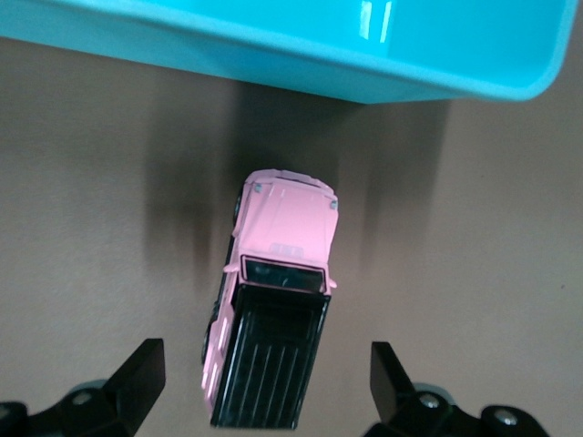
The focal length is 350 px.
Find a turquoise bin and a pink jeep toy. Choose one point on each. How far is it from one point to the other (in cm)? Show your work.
Turquoise bin: pixel (475, 56), depth: about 14.4 cm
Pink jeep toy: pixel (264, 331), depth: about 13.9 cm
Gap in the image plane: about 14.1 cm
Depth gap = 14.4 - 13.9 = 0.5 cm
Straight-line distance = sqrt(gap in the image plane^2 + depth gap^2) = sqrt(14.1^2 + 0.5^2) = 14.1 cm
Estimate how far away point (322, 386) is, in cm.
21.6
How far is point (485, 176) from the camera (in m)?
0.211
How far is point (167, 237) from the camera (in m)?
0.178
